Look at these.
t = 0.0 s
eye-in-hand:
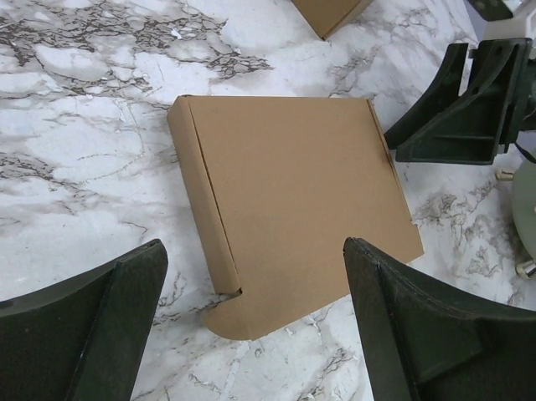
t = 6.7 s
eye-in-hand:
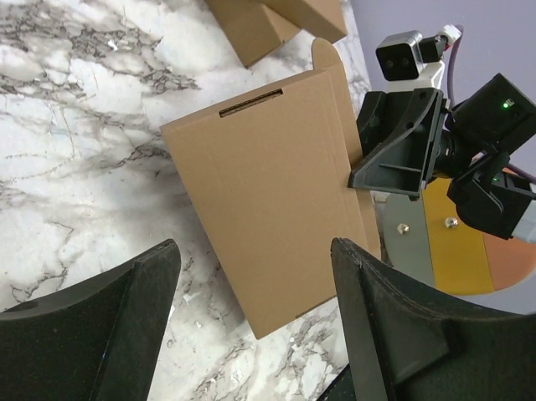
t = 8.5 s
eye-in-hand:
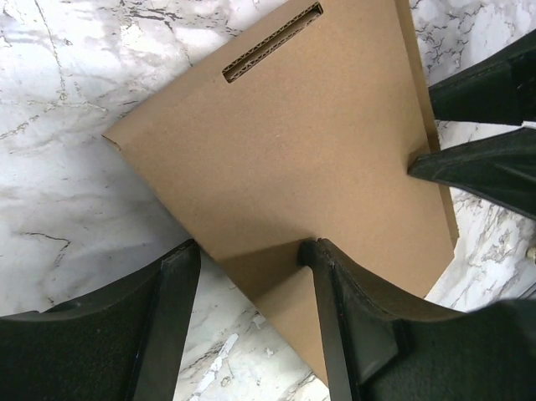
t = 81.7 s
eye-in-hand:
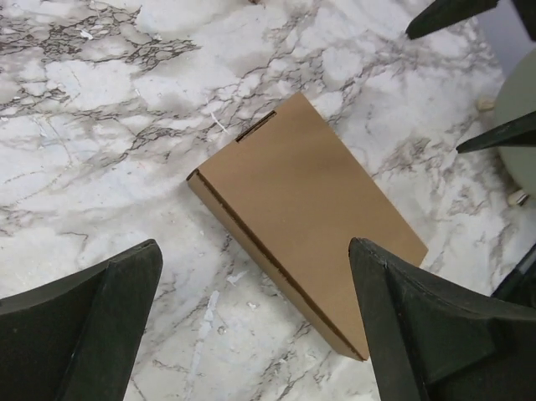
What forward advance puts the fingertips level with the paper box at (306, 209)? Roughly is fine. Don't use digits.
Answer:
eighty-seven millimetres
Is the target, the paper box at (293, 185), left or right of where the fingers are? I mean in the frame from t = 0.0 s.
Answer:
right
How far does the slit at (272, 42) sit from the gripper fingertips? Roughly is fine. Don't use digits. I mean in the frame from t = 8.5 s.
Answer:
eighty-four millimetres
